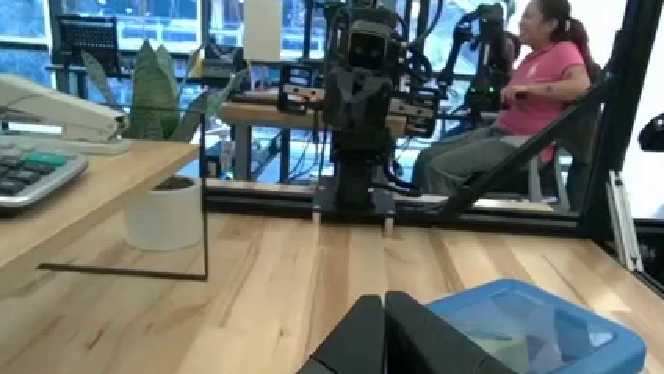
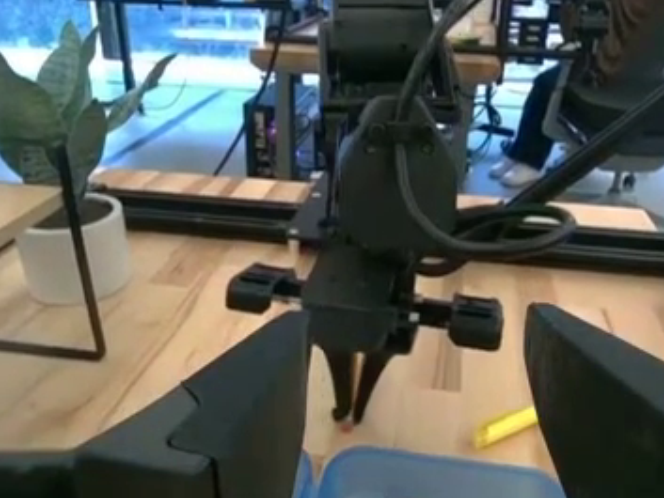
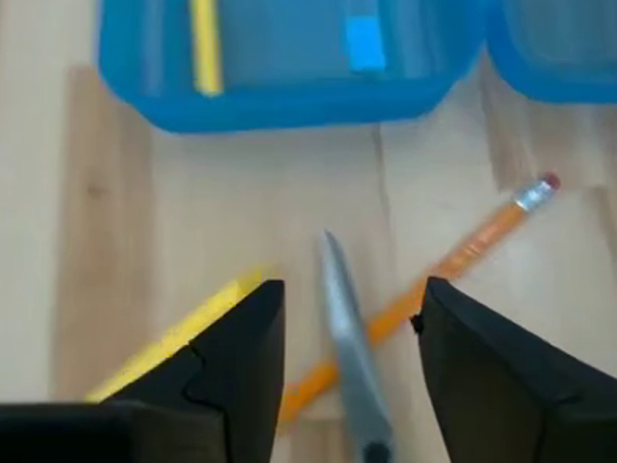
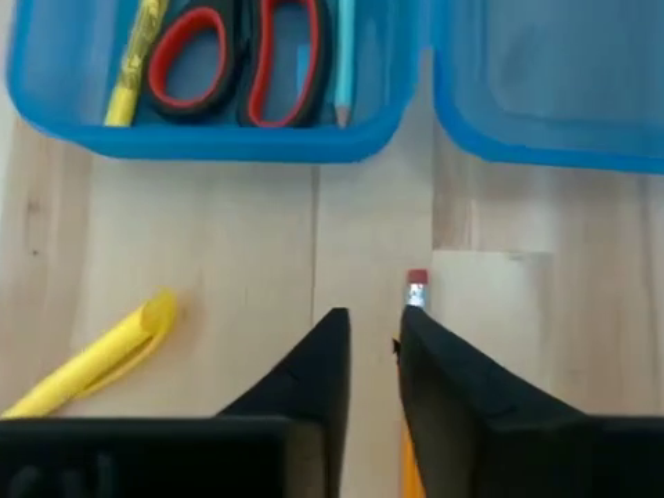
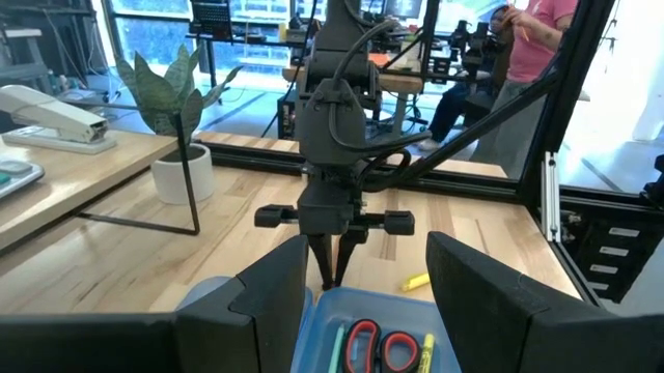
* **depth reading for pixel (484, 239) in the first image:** 0.733 meters.
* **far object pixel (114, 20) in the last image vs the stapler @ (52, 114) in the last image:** Pixel (114, 20) in the last image.
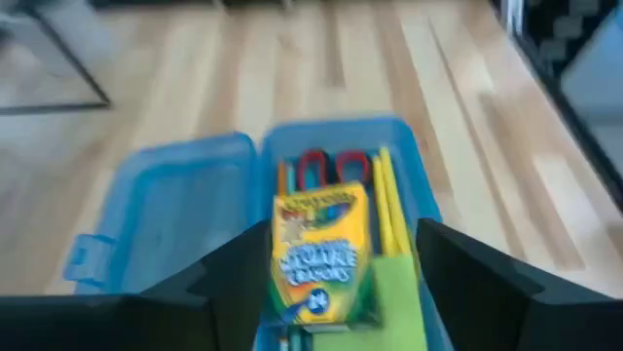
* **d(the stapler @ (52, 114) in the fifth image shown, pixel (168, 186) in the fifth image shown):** 0.205 meters.
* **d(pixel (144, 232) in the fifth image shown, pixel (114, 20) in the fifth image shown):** 4.891 meters.
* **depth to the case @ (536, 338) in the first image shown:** 0.376 meters.
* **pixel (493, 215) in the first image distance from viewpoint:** 0.783 meters.
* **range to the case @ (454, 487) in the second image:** 0.355 meters.
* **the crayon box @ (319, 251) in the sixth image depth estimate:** 0.211 meters.
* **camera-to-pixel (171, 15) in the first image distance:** 4.128 meters.
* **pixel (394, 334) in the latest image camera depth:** 0.202 meters.
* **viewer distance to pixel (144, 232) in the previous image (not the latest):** 0.486 meters.
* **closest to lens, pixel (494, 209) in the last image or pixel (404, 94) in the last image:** Pixel (494, 209) in the last image.
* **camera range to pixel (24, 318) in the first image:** 0.446 meters.
